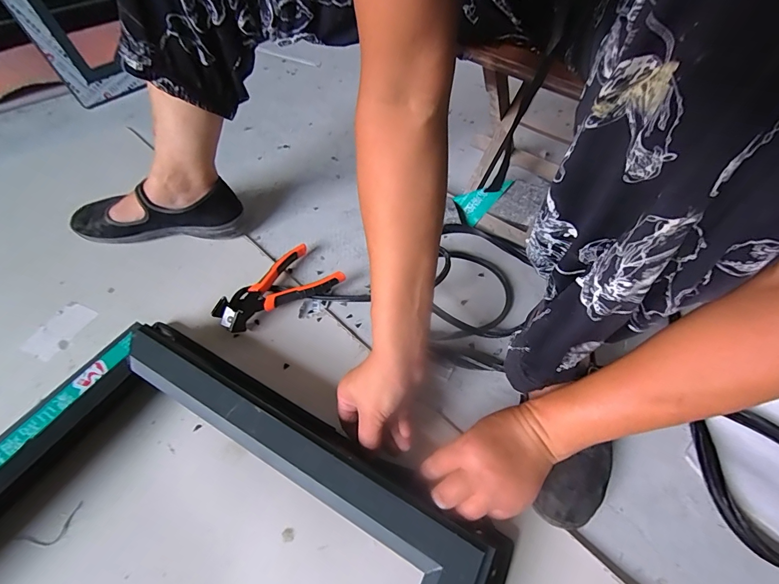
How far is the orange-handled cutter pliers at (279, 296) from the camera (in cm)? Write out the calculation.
Edge pixels: (211, 315), (306, 249)
Real size across the view ~ 16.1 cm
Size in the image = sqrt((306 - 211)**2 + (315 - 249)**2) = 116 px
Focal length ~ 380 px
Distance from the camera = focal length * real size / size in the image = 380 * 16.1 / 116 = 52.7 cm
